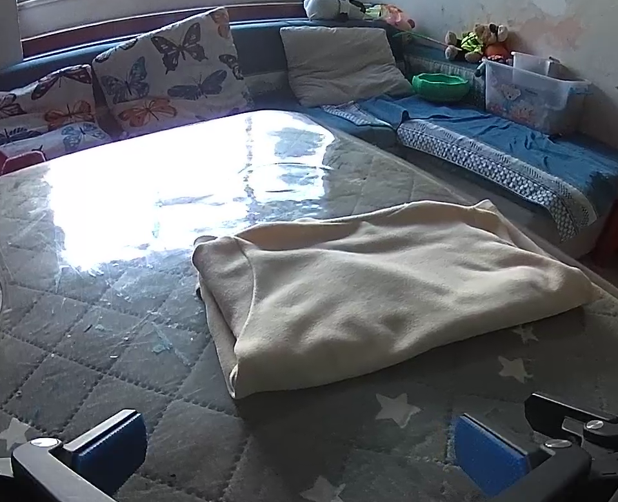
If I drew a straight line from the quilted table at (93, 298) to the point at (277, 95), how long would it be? Looks like 2.01 metres.
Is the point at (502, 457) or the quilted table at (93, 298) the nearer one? The point at (502, 457) is closer to the camera.
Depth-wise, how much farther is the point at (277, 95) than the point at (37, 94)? 0.62 metres, approximately.
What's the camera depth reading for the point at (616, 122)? It's about 1.73 metres away.
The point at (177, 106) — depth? Roughly 1.87 metres from the viewpoint.
